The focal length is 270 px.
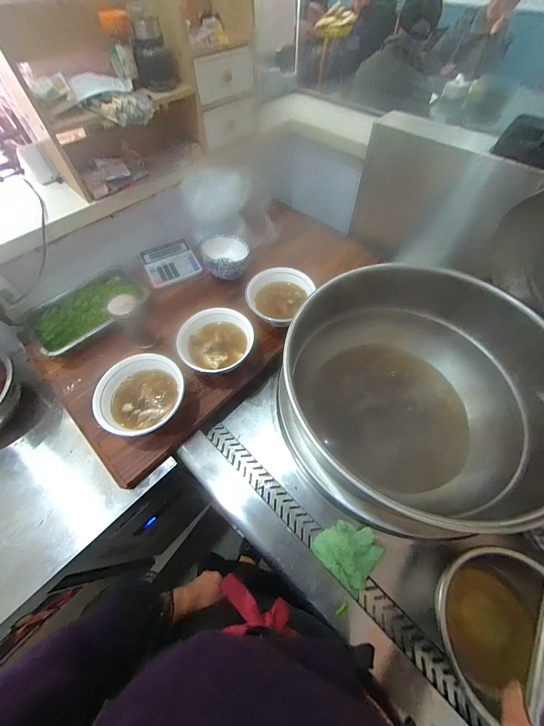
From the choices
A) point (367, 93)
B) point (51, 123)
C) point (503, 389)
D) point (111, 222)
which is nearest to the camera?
point (51, 123)

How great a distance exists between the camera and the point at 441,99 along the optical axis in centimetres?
176.6

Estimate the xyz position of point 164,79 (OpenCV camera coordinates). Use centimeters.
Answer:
(-27.3, -72.0, 68.9)

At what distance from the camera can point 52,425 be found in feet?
2.199

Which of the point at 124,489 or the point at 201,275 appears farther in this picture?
the point at 201,275

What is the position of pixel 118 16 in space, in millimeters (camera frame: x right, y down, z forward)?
(-332, -751, 589)

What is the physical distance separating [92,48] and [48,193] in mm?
377

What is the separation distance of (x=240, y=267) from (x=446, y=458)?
0.771m

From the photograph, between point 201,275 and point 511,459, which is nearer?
point 511,459

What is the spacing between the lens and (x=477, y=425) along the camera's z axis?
72.1 centimetres

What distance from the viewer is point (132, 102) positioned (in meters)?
0.593

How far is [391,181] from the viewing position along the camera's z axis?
1.051 meters

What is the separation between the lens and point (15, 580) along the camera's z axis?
1.745ft

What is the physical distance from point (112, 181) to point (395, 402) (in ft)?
3.138

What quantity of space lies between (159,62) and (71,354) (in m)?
0.756

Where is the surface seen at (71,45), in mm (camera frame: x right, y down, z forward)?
(-494, -782, 668)

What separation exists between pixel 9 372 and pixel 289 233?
880mm

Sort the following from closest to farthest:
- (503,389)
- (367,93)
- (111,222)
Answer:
(503,389)
(111,222)
(367,93)

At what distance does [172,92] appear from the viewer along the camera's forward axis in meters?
0.698

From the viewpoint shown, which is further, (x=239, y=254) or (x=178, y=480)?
(x=239, y=254)

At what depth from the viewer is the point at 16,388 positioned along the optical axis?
69.3cm

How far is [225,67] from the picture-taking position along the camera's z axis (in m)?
0.725

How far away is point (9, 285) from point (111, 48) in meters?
0.606
